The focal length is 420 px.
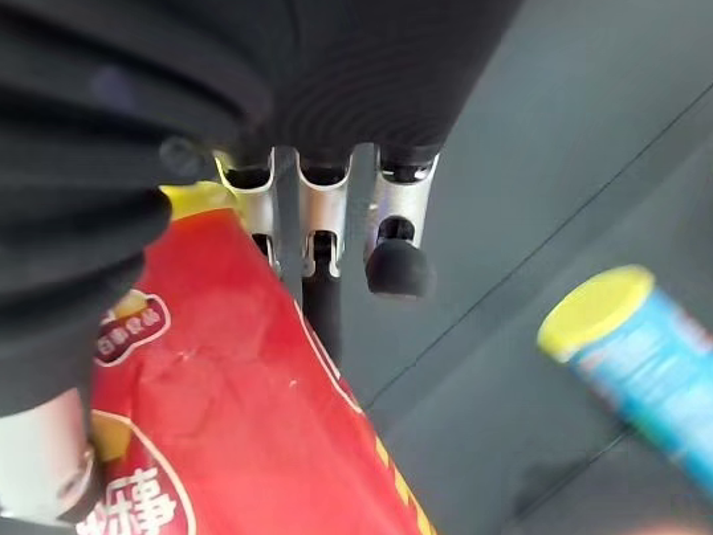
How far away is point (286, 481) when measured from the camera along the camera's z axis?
0.10 metres

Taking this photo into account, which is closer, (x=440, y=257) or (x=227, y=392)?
(x=227, y=392)

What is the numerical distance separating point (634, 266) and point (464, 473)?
28.6 cm

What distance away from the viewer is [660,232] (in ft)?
1.45

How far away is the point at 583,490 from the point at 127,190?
528mm

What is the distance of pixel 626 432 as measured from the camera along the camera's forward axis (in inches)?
18.49

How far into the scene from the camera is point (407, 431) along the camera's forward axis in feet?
1.63

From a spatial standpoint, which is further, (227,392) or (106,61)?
(227,392)

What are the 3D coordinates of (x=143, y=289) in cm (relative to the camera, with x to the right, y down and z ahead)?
(-5.3, 0.5, 9.9)

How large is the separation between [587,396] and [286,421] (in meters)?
0.46

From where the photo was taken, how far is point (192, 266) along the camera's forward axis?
105mm

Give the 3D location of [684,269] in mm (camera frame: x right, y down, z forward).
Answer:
(318, 3, 445)

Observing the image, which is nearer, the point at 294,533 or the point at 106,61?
the point at 106,61

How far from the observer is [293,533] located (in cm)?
9.3

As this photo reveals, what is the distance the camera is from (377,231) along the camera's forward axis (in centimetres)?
13.7

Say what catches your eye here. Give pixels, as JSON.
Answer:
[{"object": "blue can", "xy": [664, 355]}, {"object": "red can", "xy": [239, 433]}]

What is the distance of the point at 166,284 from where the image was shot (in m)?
0.10

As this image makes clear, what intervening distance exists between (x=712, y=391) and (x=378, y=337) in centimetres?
28.6
